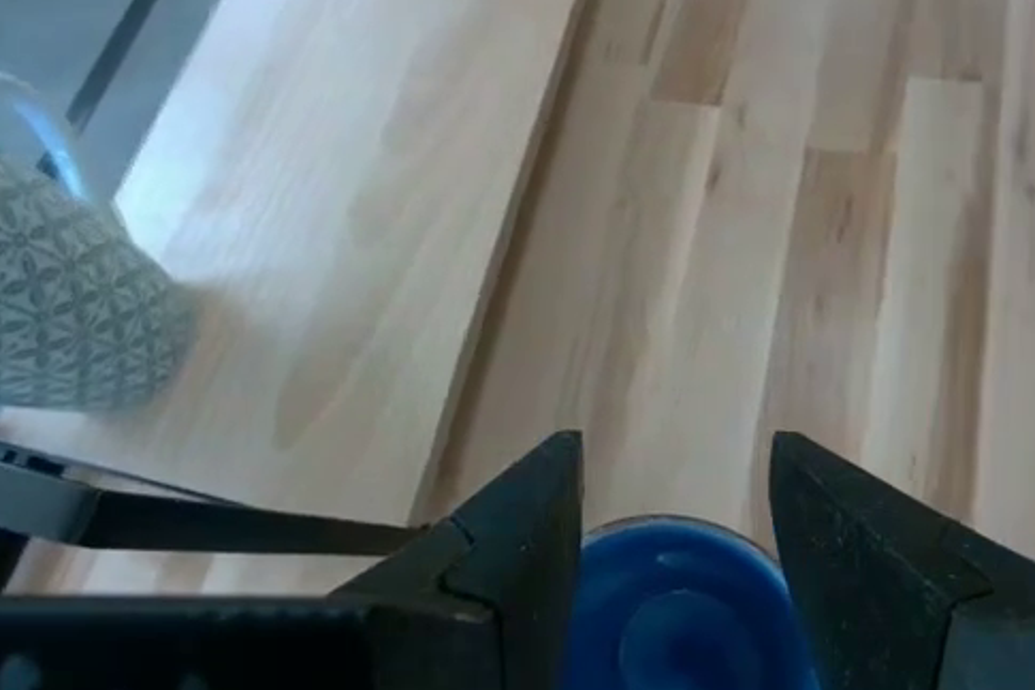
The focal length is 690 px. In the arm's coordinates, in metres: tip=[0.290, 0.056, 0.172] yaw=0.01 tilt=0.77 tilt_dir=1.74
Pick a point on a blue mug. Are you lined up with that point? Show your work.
Blue mug: at (688, 654)
Where the gripper would land if it went straight down: (710, 536)
Offset right in the picture ≈ -0.013 m
Offset up in the picture ≈ -0.030 m
Picture right, in the arm's axes = (cos(yaw), sin(yaw)) = (cos(0.01), sin(0.01)) = (1.000, 0.010)
Picture up, in the arm's axes = (-sin(yaw), cos(yaw)) = (-0.010, 1.000)
Move = offset right × picture right + offset up × picture up = -0.013 × (1.000, 0.010) + (-0.030) × (-0.010, 1.000) = (-0.013, -0.030) m
Target = tip + move = (0.290, 0.056) + (-0.013, -0.030) = (0.277, 0.026) m
Distance to move = √((-0.013)² + (-0.030)²) = 0.033 m
Lined up (within 0.02 m)? 0.033 ≥ 0.02, so no
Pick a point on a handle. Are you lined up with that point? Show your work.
Handle: at (9, 88)
Where the gripper would land if it went straight down: (710, 536)
Offset right in the picture ≈ -0.238 m
Offset up in the picture ≈ 0.152 m
Picture right, in the arm's axes = (cos(yaw), sin(yaw)) = (cos(0.01), sin(0.01)) = (1.000, 0.010)
Picture up, in the arm's axes = (-sin(yaw), cos(yaw)) = (-0.010, 1.000)
Move = offset right × picture right + offset up × picture up = -0.238 × (1.000, 0.010) + 0.152 × (-0.010, 1.000) = (-0.240, 0.150) m
Target = tip + move = (0.290, 0.056) + (-0.240, 0.150) = (0.050, 0.206) m
Distance to move = √((-0.240)² + 0.150²) = 0.283 m
Lined up (within 0.02 m)? 0.283 ≥ 0.02, so no
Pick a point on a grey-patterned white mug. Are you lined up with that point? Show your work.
Grey-patterned white mug: at (67, 317)
Where the gripper would land if it went straight down: (710, 536)
Offset right in the picture ≈ -0.212 m
Offset up in the picture ≈ 0.073 m
Picture right, in the arm's axes = (cos(yaw), sin(yaw)) = (cos(0.01), sin(0.01)) = (1.000, 0.010)
Picture up, in the arm's axes = (-sin(yaw), cos(yaw)) = (-0.010, 1.000)
Move = offset right × picture right + offset up × picture up = -0.212 × (1.000, 0.010) + 0.073 × (-0.010, 1.000) = (-0.213, 0.071) m
Target = tip + move = (0.290, 0.056) + (-0.213, 0.071) = (0.077, 0.127) m
Distance to move = √((-0.213)² + 0.071²) = 0.225 m
Lined up (within 0.02 m)? 0.225 ≥ 0.02, so no
